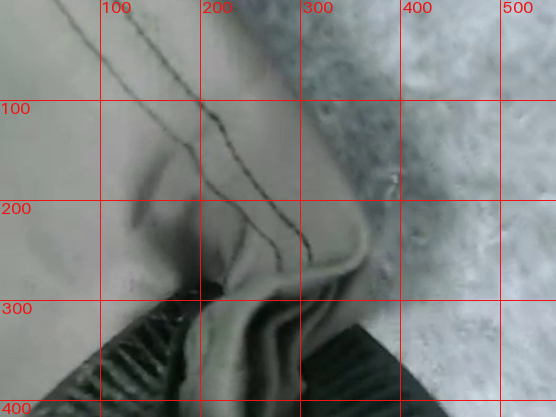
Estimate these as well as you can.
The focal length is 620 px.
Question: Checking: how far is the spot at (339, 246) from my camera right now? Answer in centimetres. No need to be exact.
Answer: 11 cm

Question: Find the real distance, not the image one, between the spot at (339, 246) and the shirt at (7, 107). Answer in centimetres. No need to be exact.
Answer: 7 cm

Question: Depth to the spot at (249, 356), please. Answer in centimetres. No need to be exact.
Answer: 11 cm

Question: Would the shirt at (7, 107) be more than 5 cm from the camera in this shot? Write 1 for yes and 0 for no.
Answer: 1

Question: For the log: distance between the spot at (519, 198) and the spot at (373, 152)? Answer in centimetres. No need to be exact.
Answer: 3 cm

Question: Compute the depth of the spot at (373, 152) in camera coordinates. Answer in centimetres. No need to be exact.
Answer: 11 cm

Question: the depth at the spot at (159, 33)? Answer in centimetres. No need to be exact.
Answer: 11 cm

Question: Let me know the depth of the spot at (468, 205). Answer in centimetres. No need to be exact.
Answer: 11 cm

